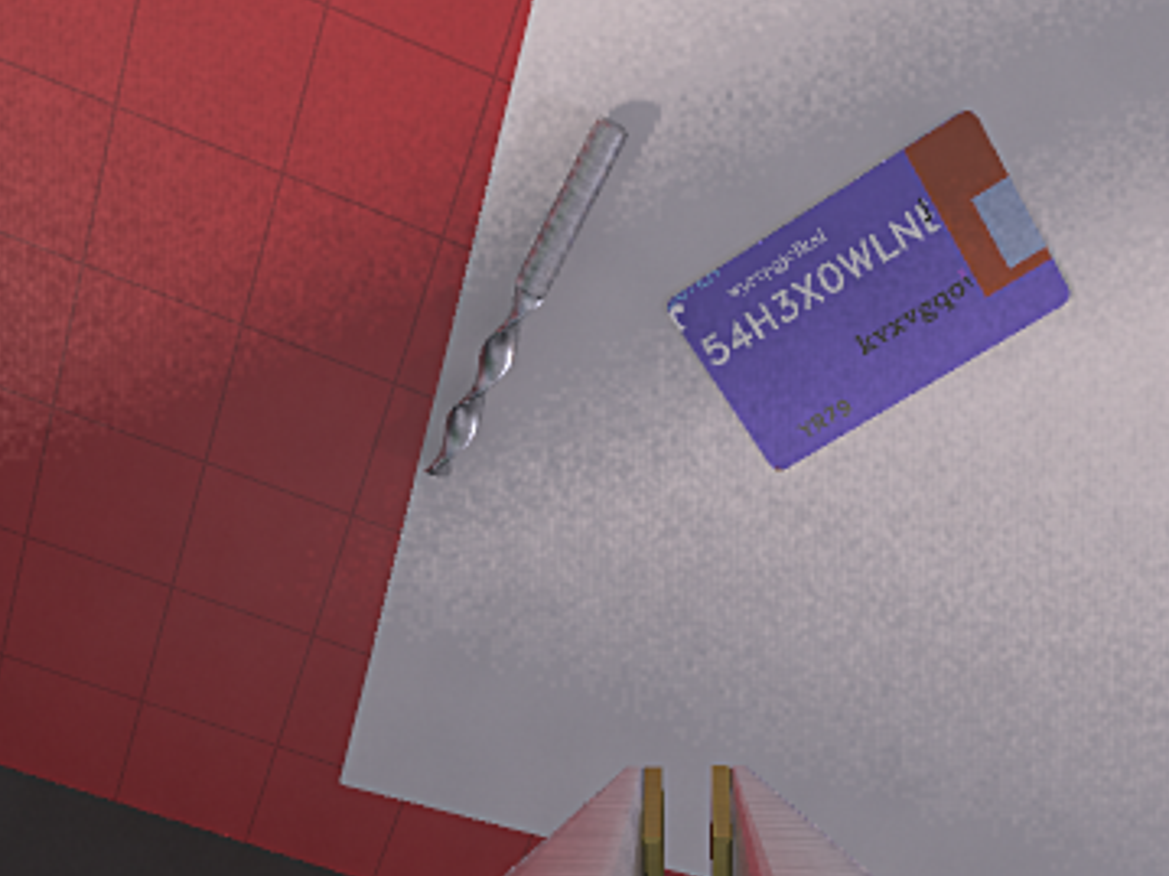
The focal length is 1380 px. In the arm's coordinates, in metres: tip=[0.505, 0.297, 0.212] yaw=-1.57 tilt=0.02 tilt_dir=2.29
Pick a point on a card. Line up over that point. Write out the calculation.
Card: at (871, 294)
Where the gripper would land: (695, 340)
Offset right in the picture ≈ 0.043 m
Offset up in the picture ≈ 0.012 m
Picture right, in the arm's axes = (cos(yaw), sin(yaw)) = (cos(-1.57), sin(-1.57)) = (0.001, -1.000)
Picture up, in the arm's axes = (-sin(yaw), cos(yaw)) = (1.000, 0.001)
Move = offset right × picture right + offset up × picture up = 0.043 × (0.001, -1.000) + 0.012 × (1.000, 0.001) = (0.012, -0.043) m
New position = tip + move = (0.505, 0.297) + (0.012, -0.043) = (0.517, 0.254) m
Distance to move = √(0.012² + (-0.043)²) = 0.045 m
Already lined up (within 0.02 m)? 0.045 ≥ 0.02, so no
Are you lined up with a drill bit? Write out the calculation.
Drill bit: at (535, 281)
Where the gripper would land: (695, 340)
Offset right in the picture ≈ -0.039 m
Offset up in the picture ≈ 0.017 m
Picture right, in the arm's axes = (cos(yaw), sin(yaw)) = (cos(-1.57), sin(-1.57)) = (0.001, -1.000)
Picture up, in the arm's axes = (-sin(yaw), cos(yaw)) = (1.000, 0.001)
Move = offset right × picture right + offset up × picture up = -0.039 × (0.001, -1.000) + 0.017 × (1.000, 0.001) = (0.017, 0.039) m
New position = tip + move = (0.505, 0.297) + (0.017, 0.039) = (0.522, 0.336) m
Distance to move = √(0.017² + 0.039²) = 0.043 m
Lined up (within 0.02 m)? 0.043 ≥ 0.02, so no
